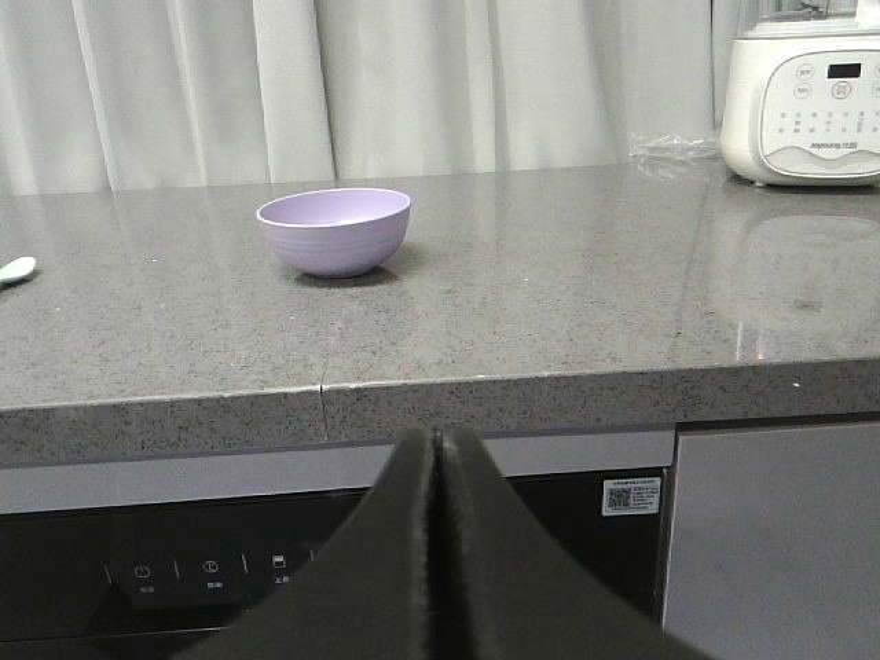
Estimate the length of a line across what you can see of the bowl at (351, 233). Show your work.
Actual size ≈ 11.2 cm
Endpoints: (266, 233), (404, 233)
Size in pixels = 404 - 266 = 138 px
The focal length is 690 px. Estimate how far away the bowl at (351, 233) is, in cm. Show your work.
Distance = focal length × actual size / size in pixels = 690 × 11.2 / 138 = 56.0 cm
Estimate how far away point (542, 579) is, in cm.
7.5
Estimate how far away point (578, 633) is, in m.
0.064
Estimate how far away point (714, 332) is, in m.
0.458
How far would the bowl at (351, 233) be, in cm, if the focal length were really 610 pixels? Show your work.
Distance = focal length × actual size / size in pixels = 610 × 11.2 / 138 = 49.5 cm
